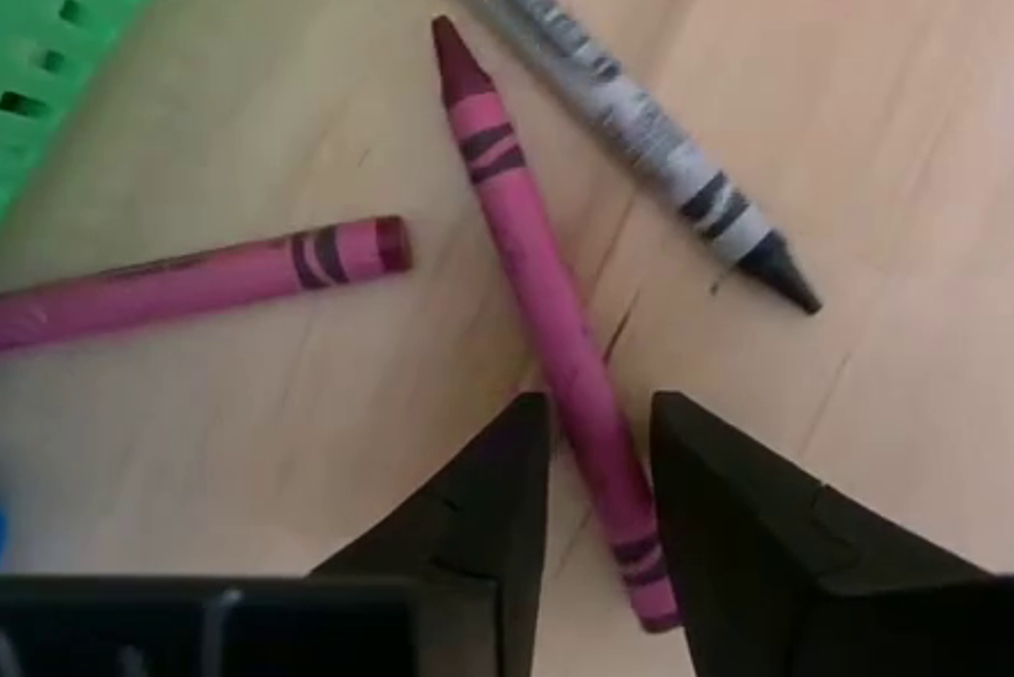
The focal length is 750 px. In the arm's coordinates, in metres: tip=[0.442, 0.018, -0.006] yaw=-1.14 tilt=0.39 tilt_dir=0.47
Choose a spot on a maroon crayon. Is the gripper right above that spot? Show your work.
Maroon crayon: at (540, 310)
Where the gripper would land: (604, 417)
Error right in the picture ~ -0.009 m
Error up in the picture ~ 0.015 m
Picture right, in the arm's axes = (cos(yaw), sin(yaw)) = (cos(-1.14), sin(-1.14)) = (0.418, -0.909)
Picture up, in the arm's axes = (-sin(yaw), cos(yaw)) = (0.909, 0.418)
Move = error right * picture right + error up * picture up = -0.009 * (0.418, -0.909) + 0.015 * (0.909, 0.418) = (0.010, 0.014) m
Goal = tip + move = (0.442, 0.018) + (0.010, 0.014) = (0.452, 0.032) m
Distance to move = sqrt(0.010**2 + 0.014**2) = 0.017 m
Lined up (within 0.02 m)? 0.017 < 0.02, so yes
